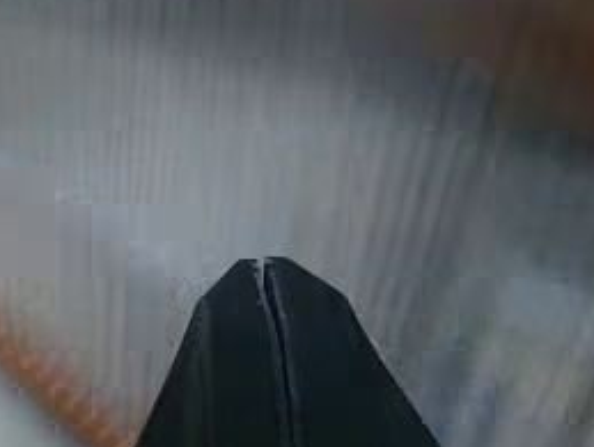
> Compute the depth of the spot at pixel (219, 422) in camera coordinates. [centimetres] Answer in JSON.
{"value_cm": 7.6}
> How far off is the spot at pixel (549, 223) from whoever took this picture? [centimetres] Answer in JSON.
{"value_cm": 12.4}
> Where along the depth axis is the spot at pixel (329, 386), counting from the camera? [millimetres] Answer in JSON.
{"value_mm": 80}
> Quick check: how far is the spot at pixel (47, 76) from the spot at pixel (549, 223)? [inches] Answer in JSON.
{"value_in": 4.5}
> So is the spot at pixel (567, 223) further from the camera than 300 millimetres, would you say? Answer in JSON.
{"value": false}
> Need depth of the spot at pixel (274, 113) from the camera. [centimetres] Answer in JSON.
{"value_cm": 15.5}
